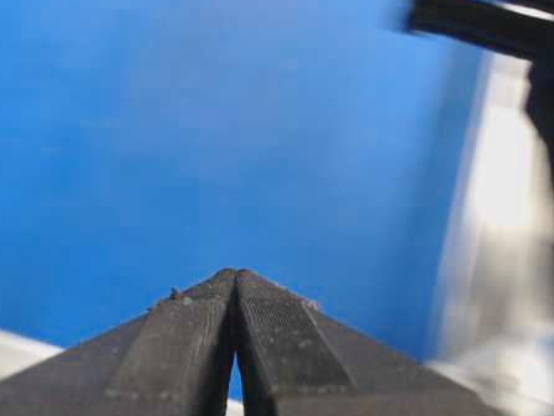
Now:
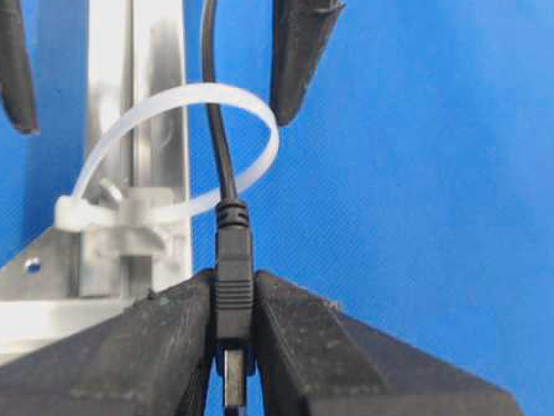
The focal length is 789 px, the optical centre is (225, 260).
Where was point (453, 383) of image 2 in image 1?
on the gripper
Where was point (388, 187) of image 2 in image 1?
out of view
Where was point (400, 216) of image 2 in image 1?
out of view
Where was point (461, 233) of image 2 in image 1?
out of view
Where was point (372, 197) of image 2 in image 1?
out of view
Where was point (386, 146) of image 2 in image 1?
out of view
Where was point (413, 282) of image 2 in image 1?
out of view
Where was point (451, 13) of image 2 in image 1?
out of view
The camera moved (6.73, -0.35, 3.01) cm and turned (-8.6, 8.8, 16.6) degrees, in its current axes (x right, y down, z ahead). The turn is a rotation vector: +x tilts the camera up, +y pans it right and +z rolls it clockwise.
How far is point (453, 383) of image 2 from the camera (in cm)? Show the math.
In image 1: it moves with the camera, so can't triangulate
Depth: about 7.9 cm
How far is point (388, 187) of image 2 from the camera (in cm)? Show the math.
In image 1: out of view, so can't triangulate
Depth: about 25.2 cm
